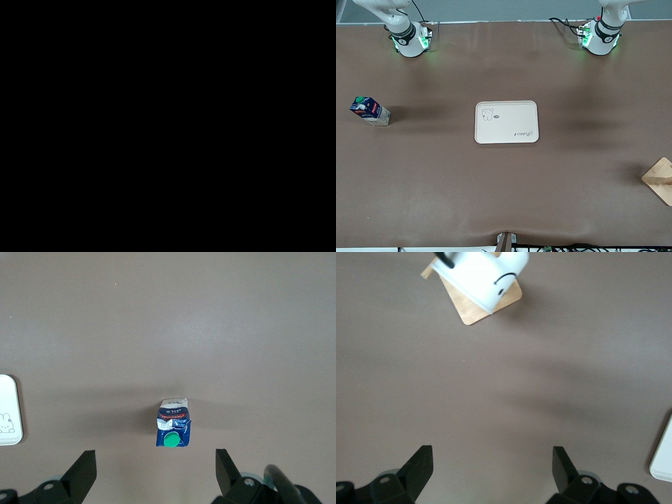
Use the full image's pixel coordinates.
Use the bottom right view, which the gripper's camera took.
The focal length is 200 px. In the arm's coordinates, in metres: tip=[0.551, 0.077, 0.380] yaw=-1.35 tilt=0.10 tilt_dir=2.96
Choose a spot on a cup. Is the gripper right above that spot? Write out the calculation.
Cup: at (486, 275)
Going straight down, the gripper lands at: (507, 377)
Gap right in the image: about -0.012 m
Gap up in the image: about 0.166 m
Image right, in the arm's axes = (cos(yaw), sin(yaw)) = (cos(-1.35), sin(-1.35)) = (0.219, -0.976)
Image up, in the arm's axes = (-sin(yaw), cos(yaw)) = (0.976, 0.219)
Move = gap right * image right + gap up * image up = -0.012 * (0.219, -0.976) + 0.166 * (0.976, 0.219) = (0.159, 0.048) m
Goal = tip + move = (0.551, 0.077) + (0.159, 0.048) = (0.710, 0.125) m
Length of the move = sqrt(0.159^2 + 0.048^2) = 0.166 m
Lined up (within 0.02 m)? 0.166 >= 0.02, so no
